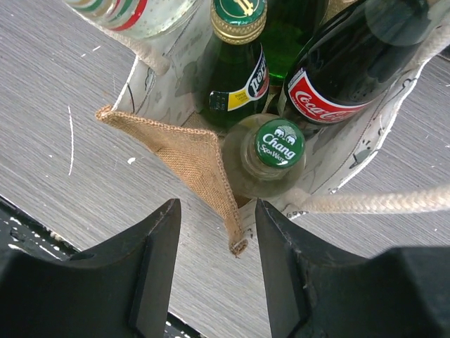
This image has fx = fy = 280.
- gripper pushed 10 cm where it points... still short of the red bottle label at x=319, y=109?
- nope
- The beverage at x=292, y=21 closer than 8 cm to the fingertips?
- nope
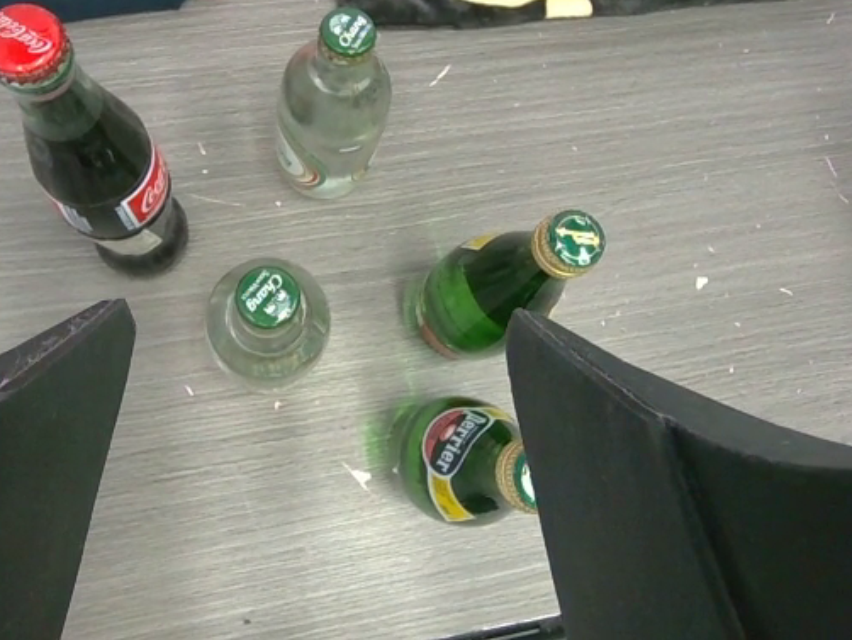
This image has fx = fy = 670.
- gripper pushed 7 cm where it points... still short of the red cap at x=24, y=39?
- yep
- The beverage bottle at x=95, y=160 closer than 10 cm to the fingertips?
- nope
